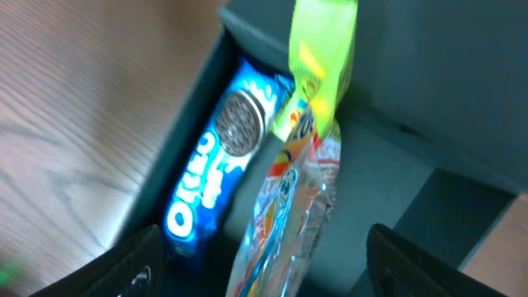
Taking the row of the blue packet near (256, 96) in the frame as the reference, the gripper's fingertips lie below it.
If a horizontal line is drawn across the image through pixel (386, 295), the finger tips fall above it.
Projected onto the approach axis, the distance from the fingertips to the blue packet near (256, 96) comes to 11.1 cm.
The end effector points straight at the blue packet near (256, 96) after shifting 0.4 cm left and 2.7 cm up.
